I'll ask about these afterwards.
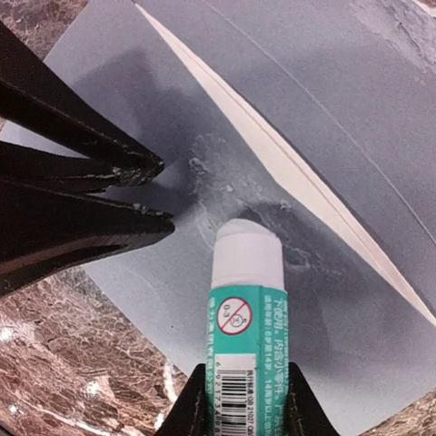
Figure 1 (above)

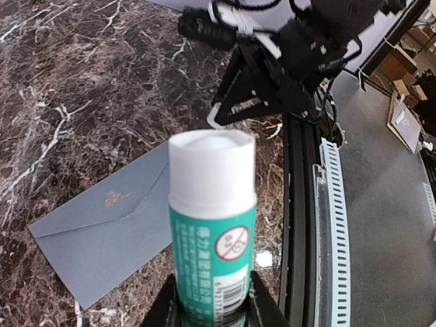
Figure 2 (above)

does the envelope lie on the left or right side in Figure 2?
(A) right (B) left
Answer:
B
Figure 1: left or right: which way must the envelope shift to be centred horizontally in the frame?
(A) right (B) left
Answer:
B
